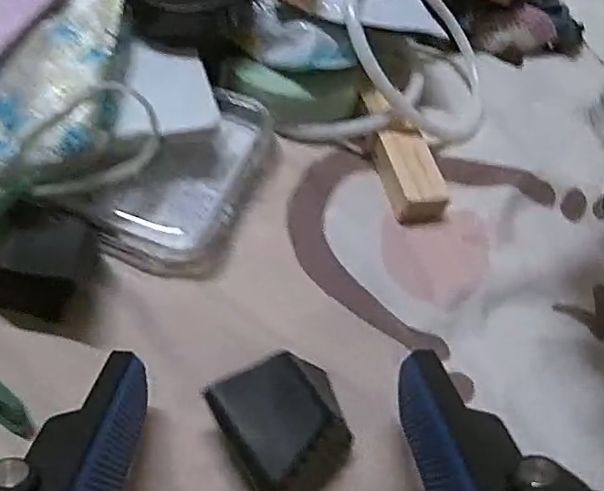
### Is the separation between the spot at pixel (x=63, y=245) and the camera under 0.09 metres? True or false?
False.

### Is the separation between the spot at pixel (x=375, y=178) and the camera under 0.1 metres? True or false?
False.

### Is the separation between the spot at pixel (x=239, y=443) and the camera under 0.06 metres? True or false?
False.

